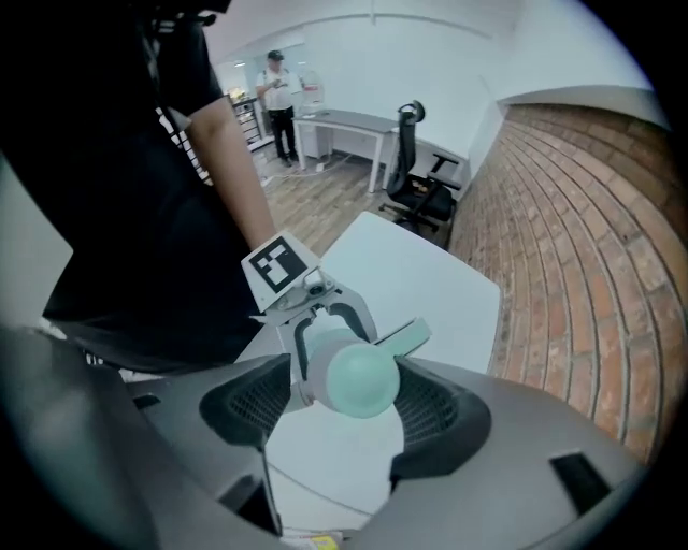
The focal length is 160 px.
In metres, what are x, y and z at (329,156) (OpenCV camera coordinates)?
(-0.183, -2.134, 2.409)

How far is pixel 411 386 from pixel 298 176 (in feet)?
8.585

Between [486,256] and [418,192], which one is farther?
[418,192]

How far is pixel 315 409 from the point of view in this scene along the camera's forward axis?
11.88 inches

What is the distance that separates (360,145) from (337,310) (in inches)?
112.44

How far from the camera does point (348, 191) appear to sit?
1.902m

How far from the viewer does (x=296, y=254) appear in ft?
0.613

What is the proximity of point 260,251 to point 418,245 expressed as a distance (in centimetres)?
51.4

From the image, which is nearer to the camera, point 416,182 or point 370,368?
point 370,368

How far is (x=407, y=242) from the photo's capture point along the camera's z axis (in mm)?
531

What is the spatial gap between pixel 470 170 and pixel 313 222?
196.2cm

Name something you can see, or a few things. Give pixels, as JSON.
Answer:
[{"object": "person", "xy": [281, 91]}]

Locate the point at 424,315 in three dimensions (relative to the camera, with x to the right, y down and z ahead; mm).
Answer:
(232, 100, 413)

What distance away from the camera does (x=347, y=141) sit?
213.7cm

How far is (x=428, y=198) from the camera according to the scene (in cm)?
102.5

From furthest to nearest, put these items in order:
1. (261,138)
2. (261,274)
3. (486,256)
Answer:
(261,138)
(486,256)
(261,274)

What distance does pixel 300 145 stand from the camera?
1.934m

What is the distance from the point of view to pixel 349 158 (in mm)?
2376
